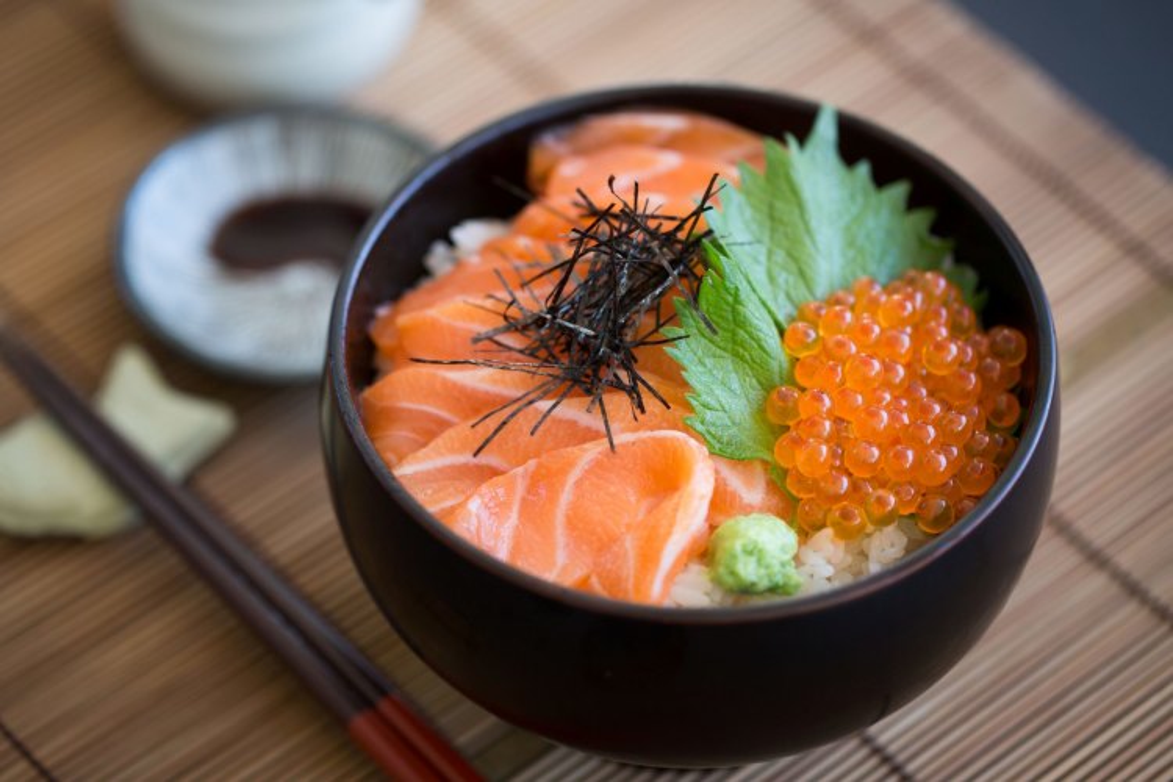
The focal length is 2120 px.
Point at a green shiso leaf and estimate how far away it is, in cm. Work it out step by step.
Location: (785, 272)
Edges: (692, 426), (857, 163)
Size in pixels = √((857 - 692)² + (426 - 163)²) = 310 px
Physical size ≈ 6.2 cm
Distance = focal length × physical size / size in pixels = 2120 × 6.2 / 310 = 42.4 cm
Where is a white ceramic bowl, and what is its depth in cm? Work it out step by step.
Location: (215, 191)
Edges: (165, 338), (349, 113)
Size in pixels = √((349 - 165)² + (338 - 113)²) = 291 px
Physical size ≈ 7.2 cm
Distance = focal length × physical size / size in pixels = 2120 × 7.2 / 291 = 52.5 cm
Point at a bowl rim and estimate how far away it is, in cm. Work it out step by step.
Location: (645, 609)
Edges: (332, 327), (1045, 408)
Size in pixels = √((1045 - 332)² + (408 - 327)²) = 718 px
Physical size ≈ 13.0 cm
Distance = focal length × physical size / size in pixels = 2120 × 13.0 / 718 = 38.4 cm
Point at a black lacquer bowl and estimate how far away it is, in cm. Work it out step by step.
Location: (679, 649)
Edges: (329, 437), (1017, 574)
Size in pixels = √((1017 - 329)² + (574 - 437)²) = 702 px
Physical size ≈ 12.6 cm
Distance = focal length × physical size / size in pixels = 2120 × 12.6 / 702 = 38.1 cm
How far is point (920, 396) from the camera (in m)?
0.397
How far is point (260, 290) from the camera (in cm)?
51.3
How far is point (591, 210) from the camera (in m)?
0.424
